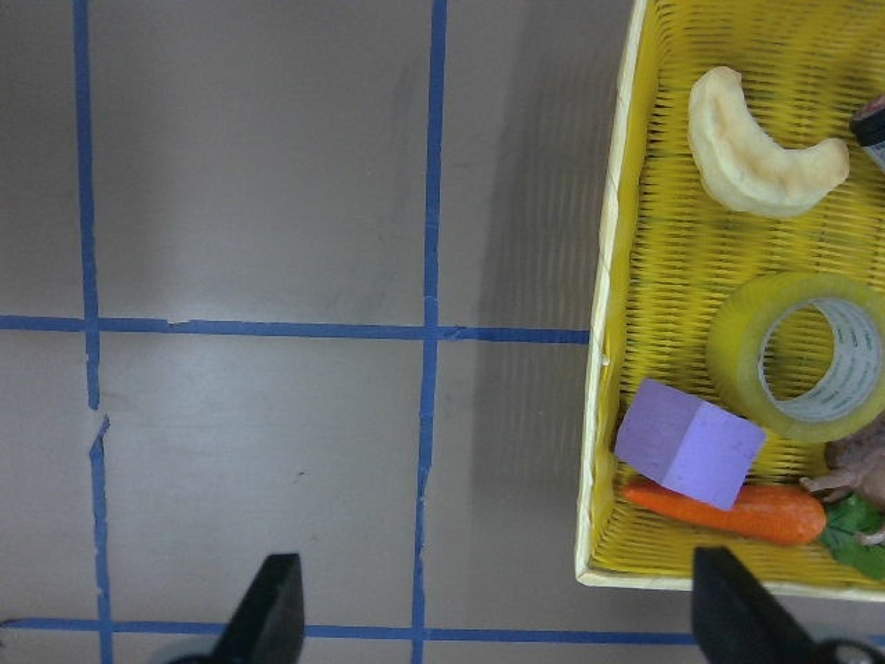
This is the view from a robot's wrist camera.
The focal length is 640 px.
### Compute the distance between the fingertips and the tape near 846,400. Answer in a sentence.
The gap is 15 in.

